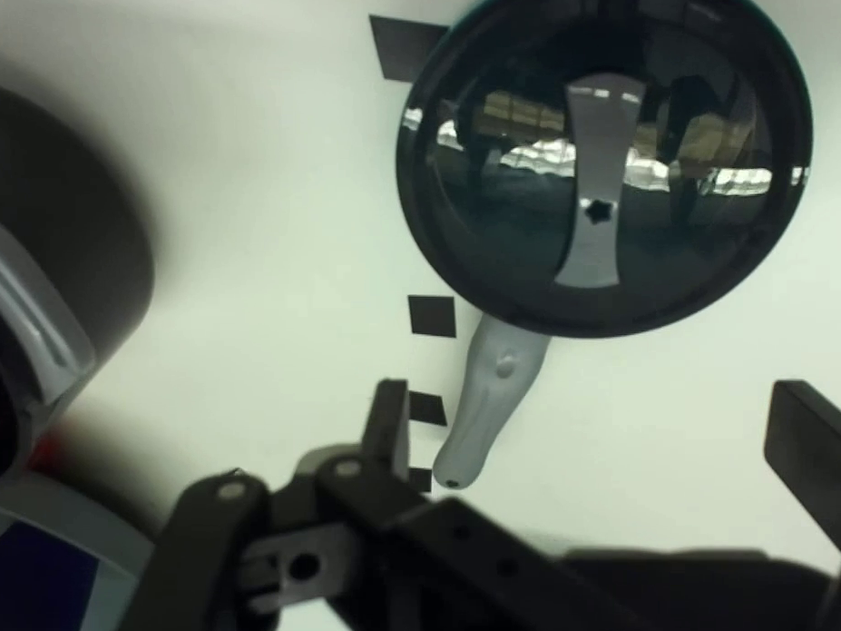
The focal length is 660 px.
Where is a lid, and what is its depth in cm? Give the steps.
Location: (603, 146)
Edges: (397, 162), (808, 162)
Size in pixels = 808 - 397 = 411 px
True size ~ 11.1 cm
Distance from the camera = focal length * true size / size in pixels = 660 * 11.1 / 411 = 17.8 cm
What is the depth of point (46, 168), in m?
0.196
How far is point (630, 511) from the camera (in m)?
0.330
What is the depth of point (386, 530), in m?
0.094
